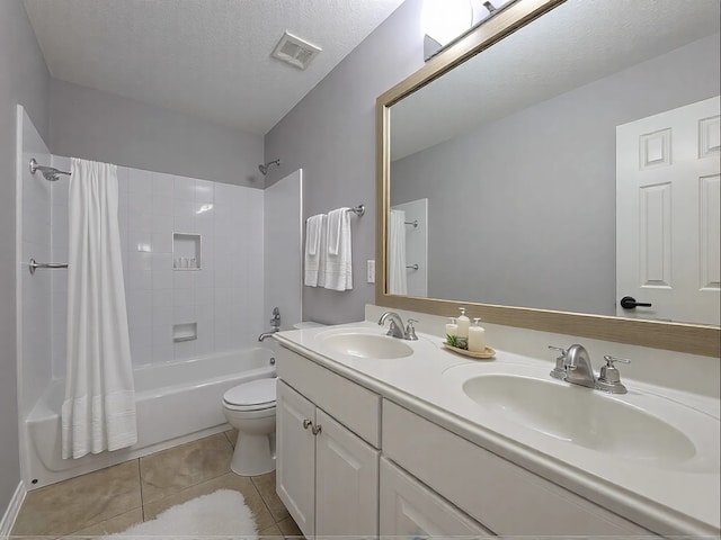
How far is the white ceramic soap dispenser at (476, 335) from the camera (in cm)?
98.5
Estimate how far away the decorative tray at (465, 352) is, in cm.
97.0
